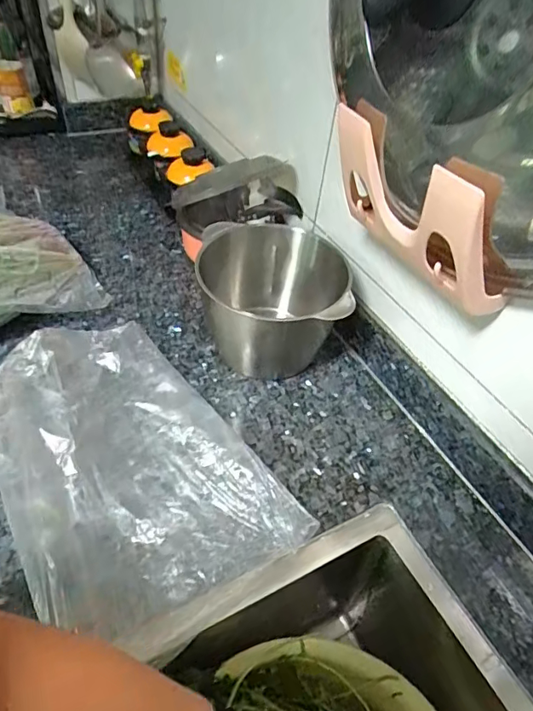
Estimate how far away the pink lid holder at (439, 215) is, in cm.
44.2
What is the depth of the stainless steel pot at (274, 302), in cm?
63.1
